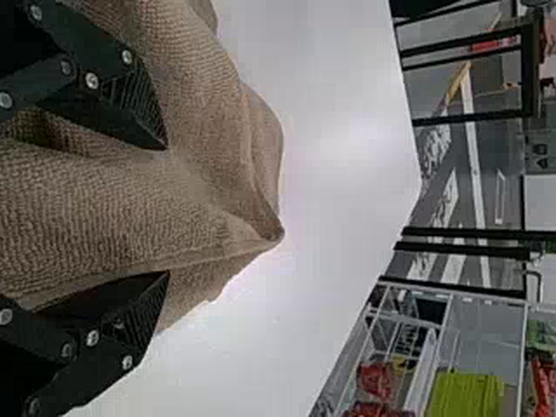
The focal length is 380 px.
**Question:** Find out if the spot at (529, 273) is farther than 60 feet from the camera
**Answer:** No.

**Question:** Any idea how far the spot at (542, 129) is from the spot at (548, 350)? Answer in feet.
**Answer:** 34 feet.

**Question:** Is the spot at (548, 350) farther from the camera than the spot at (529, 185), or is it the other way around?
**Answer:** The spot at (529, 185).

**Question:** Depth to the spot at (542, 129), please. Answer in feet.
**Answer:** 30 feet.

**Question:** How much larger is the depth of the spot at (555, 197) than that of the spot at (525, 105)? Answer in feet.
**Answer:** 25 feet.

